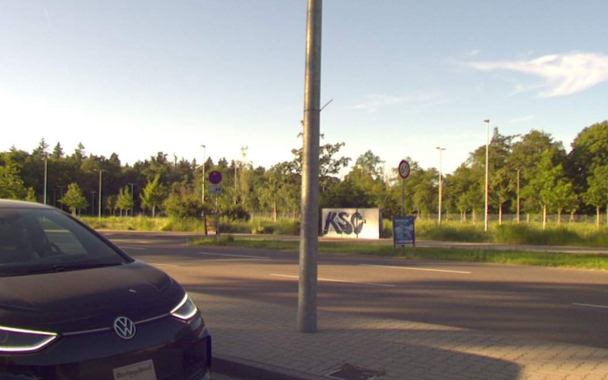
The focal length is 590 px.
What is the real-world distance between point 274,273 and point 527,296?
532 centimetres

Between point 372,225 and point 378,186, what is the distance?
21.9m

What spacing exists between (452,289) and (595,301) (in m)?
2.17

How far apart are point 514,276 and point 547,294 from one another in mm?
2677

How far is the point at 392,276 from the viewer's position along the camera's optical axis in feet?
42.0

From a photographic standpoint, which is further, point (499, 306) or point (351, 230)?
point (351, 230)

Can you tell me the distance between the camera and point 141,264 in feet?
14.1

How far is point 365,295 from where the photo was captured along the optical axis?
9714mm

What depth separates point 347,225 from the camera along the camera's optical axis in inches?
1136

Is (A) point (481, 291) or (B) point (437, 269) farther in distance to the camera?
(B) point (437, 269)

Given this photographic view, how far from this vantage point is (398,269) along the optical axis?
47.7ft

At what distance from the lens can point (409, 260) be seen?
58.8 feet

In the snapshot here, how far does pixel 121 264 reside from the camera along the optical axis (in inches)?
168

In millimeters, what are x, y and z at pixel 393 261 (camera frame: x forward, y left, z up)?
(17369, -2575, -2032)

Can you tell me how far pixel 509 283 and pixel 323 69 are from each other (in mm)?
7228

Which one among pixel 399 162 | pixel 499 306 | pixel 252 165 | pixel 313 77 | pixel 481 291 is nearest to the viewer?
pixel 313 77

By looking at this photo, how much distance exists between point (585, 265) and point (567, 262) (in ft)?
1.82

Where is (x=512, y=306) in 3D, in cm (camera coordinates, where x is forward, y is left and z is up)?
(876, -300, -164)

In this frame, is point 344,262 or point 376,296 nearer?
point 376,296

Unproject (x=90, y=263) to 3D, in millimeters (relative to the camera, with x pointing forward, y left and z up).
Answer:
(4167, 1561, -523)

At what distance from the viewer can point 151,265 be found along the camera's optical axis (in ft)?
14.2

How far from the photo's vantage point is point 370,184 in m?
50.6

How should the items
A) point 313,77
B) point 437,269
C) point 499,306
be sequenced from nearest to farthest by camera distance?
point 313,77
point 499,306
point 437,269
